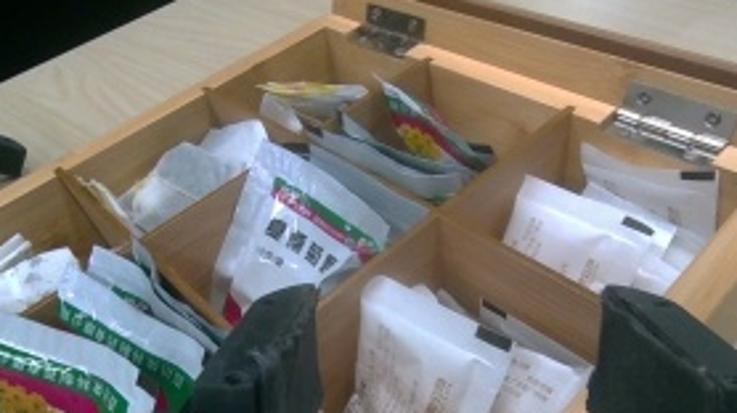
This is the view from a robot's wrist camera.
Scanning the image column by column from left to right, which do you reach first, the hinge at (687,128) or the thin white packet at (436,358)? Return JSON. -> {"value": "the thin white packet"}
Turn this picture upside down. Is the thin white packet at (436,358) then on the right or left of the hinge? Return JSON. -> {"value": "right"}
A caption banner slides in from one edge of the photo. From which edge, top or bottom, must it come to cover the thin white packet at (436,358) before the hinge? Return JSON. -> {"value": "bottom"}
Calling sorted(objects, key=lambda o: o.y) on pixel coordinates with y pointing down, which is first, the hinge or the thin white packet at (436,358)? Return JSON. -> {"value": "the hinge"}
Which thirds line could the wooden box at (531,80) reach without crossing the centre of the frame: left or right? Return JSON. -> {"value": "right"}
